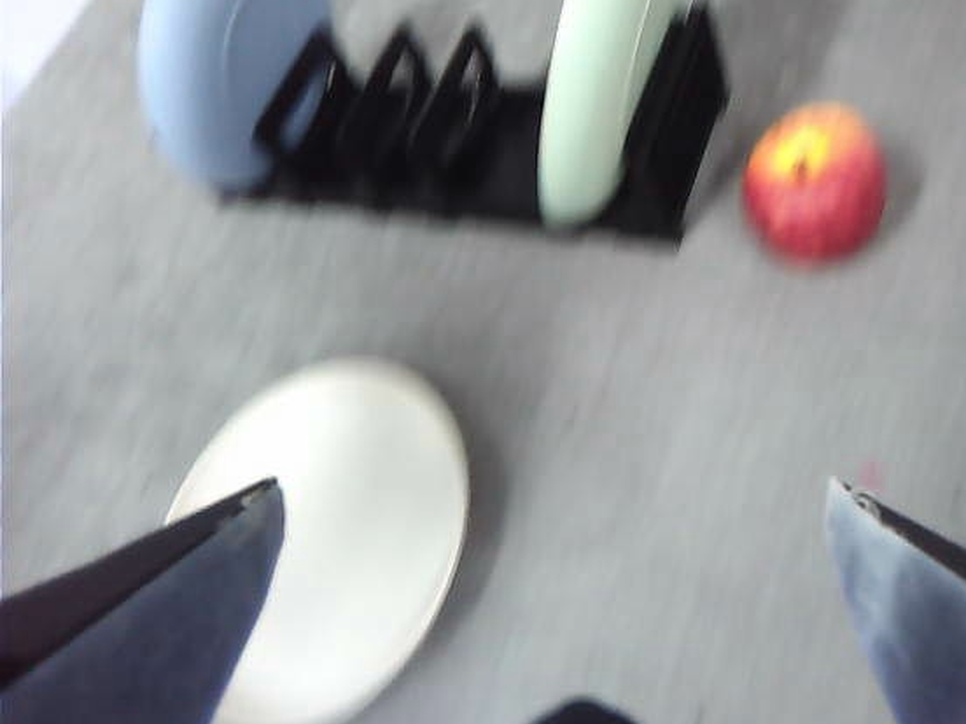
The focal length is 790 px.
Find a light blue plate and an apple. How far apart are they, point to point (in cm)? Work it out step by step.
Light blue plate: at (235, 0), depth ≈ 48.5 cm
Apple: at (814, 179), depth ≈ 39.2 cm
Offset in the image plane ≈ 35.1 cm
Depth offset = 48.5 - 39.2 = 9.3 cm
Distance = sqrt(offset in the image plane^2 + depth offset^2) = sqrt(35.1^2 + 9.3^2) = 36.3 cm
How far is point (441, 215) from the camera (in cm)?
54.5
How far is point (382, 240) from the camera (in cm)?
56.7
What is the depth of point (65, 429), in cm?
58.4
